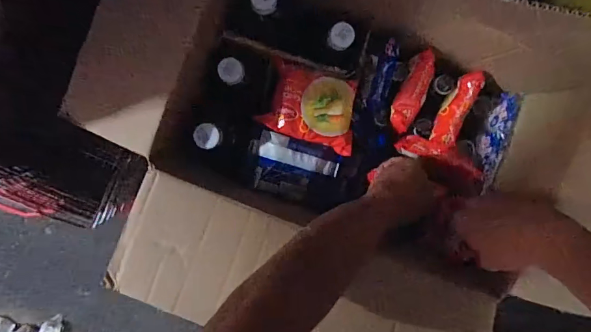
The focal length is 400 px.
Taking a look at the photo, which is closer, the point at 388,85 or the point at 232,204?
the point at 232,204

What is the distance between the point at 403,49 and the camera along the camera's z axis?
1.824ft

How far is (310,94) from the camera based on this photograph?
1.660 ft

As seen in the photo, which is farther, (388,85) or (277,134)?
(388,85)

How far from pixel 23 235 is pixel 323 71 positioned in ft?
3.729

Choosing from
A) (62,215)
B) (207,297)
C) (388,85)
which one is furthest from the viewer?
(62,215)

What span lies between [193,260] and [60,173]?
58.8 centimetres

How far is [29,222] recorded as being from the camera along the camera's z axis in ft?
3.934

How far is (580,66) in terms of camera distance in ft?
1.454

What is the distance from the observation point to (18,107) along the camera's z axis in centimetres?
75.6

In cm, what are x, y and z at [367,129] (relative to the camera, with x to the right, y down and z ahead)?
(10.1, -5.2, 57.0)

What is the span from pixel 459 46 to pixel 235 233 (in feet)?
1.269

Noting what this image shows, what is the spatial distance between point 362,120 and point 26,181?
67.5 centimetres

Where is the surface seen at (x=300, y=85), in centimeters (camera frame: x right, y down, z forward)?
(0.6, -10.1, 50.8)

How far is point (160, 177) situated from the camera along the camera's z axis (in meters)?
0.421

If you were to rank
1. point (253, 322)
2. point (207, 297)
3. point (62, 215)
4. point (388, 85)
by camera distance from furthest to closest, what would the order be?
point (62, 215)
point (388, 85)
point (207, 297)
point (253, 322)

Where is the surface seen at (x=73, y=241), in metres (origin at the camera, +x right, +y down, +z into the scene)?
(-0.698, 0.239, 1.274)

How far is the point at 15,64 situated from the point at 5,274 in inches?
31.41

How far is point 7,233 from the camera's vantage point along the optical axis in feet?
3.786

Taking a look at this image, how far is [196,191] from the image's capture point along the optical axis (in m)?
0.425

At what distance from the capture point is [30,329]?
4.053 ft

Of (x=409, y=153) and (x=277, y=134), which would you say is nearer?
(x=277, y=134)

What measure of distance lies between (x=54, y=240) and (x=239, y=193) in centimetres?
102.7
